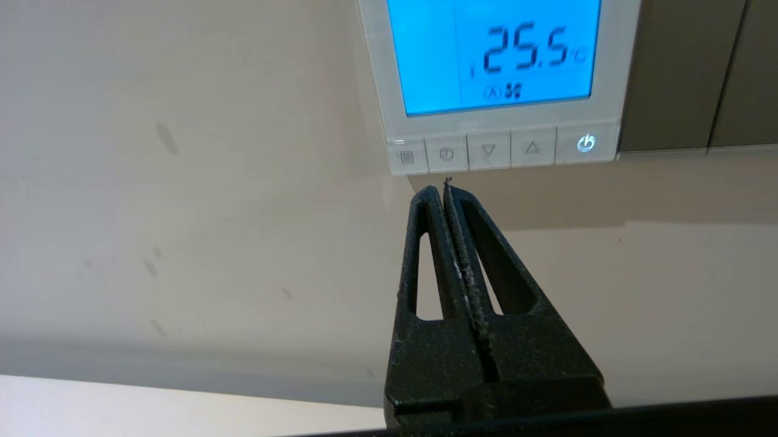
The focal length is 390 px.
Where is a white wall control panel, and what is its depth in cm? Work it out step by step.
Pixel: (505, 121)
Edge pixels: (375, 87), (626, 87)
Apparent size = 626 - 375 = 251 px
Physical size ≈ 8.0 cm
Distance = focal length · physical size / apparent size = 390 · 8.0 / 251 = 12.4 cm
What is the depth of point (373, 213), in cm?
18.8
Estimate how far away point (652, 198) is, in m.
0.15
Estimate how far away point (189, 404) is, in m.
0.32
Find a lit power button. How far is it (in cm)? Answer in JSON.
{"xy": [585, 144], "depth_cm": 13.2}
